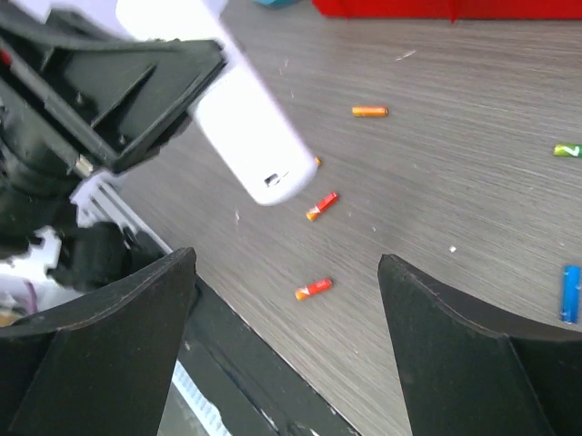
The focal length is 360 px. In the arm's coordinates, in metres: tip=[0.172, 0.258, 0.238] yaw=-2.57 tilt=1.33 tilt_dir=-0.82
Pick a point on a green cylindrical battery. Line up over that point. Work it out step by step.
Green cylindrical battery: pixel (565, 149)
Going straight down, the gripper lands at: (433, 318)
Error right in the image ≈ 0.127 m
Error up in the image ≈ 0.126 m
Image right, in the arm's axes = (cos(yaw), sin(yaw)) = (cos(-2.57), sin(-2.57)) = (-0.841, -0.541)
Image up, in the arm's axes = (-sin(yaw), cos(yaw)) = (0.541, -0.841)
Move = error right × image right + error up × image up = 0.127 × (-0.841, -0.541) + 0.126 × (0.541, -0.841) = (-0.039, -0.175) m
New position = tip + move = (0.172, 0.258) + (-0.039, -0.175) = (0.133, 0.083) m
Distance to move = √((-0.039)² + (-0.175)²) = 0.179 m
Already lined up (within 0.02 m)? 0.179 ≥ 0.02, so no
